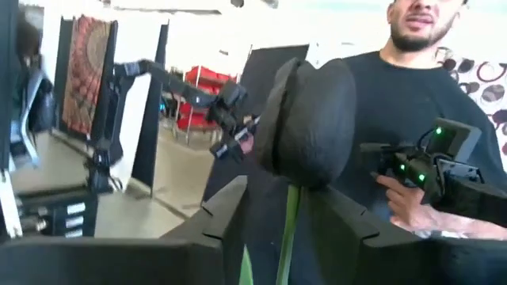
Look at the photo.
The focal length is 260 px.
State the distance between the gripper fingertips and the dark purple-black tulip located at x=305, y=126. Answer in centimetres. 3.0 cm.
